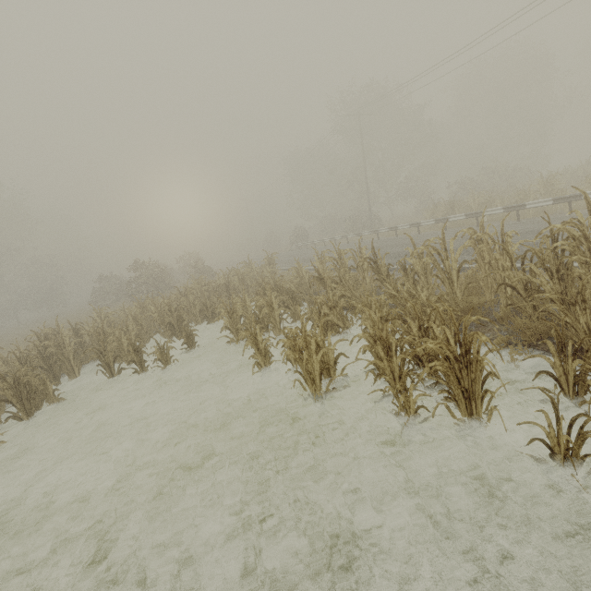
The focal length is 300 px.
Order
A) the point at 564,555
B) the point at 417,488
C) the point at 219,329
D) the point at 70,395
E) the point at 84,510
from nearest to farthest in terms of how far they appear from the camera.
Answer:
the point at 564,555 → the point at 417,488 → the point at 84,510 → the point at 70,395 → the point at 219,329

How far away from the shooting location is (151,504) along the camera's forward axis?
4633 mm

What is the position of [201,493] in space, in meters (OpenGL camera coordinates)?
(-1.45, -3.07, -4.57)

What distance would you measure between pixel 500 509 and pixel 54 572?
5.69 m

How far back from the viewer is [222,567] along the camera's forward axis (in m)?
3.43

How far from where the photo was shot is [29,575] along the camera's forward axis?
4.01 m

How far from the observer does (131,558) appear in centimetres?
385

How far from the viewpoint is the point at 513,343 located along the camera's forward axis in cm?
512

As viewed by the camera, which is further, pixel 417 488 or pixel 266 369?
pixel 266 369

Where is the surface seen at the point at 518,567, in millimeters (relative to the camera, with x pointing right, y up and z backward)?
(2049, -2499, -2715)

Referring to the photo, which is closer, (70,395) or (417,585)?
(417,585)

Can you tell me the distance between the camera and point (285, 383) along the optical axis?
7.16m

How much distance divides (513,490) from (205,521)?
12.8ft

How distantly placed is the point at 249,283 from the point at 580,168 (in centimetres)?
2364

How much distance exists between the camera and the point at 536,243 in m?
9.16

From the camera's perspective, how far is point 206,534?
3.89m

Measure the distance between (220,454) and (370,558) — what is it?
3087 mm

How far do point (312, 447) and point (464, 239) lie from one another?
11.6 metres

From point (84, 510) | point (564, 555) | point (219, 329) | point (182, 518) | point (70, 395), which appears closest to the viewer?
point (564, 555)

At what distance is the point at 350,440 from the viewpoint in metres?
4.80

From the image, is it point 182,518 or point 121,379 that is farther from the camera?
point 121,379

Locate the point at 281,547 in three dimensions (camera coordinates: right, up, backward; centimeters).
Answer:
(-17, -295, -347)
